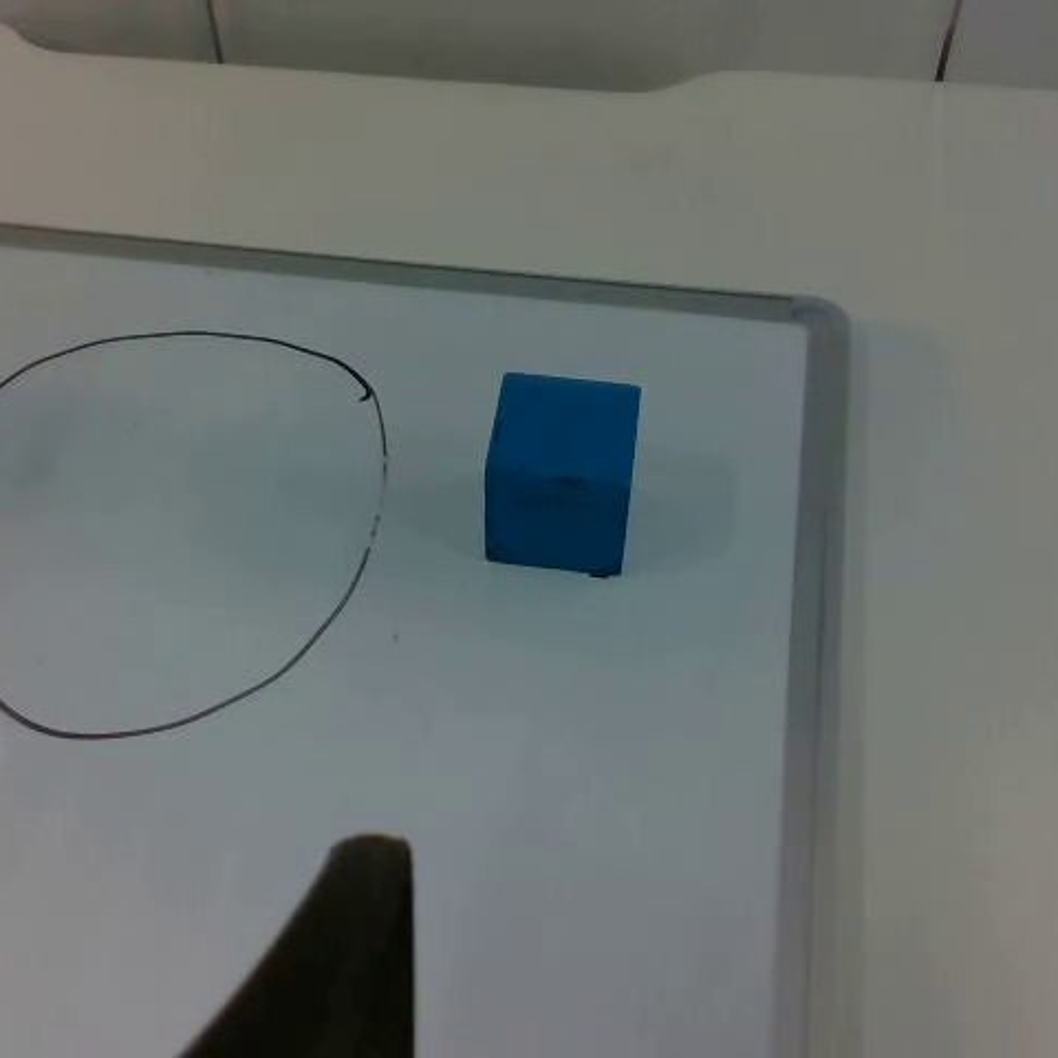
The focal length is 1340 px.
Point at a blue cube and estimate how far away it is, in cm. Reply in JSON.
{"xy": [567, 430], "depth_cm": 45.0}
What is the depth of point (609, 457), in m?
0.441
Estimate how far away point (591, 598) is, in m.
0.468
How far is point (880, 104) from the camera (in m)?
0.669
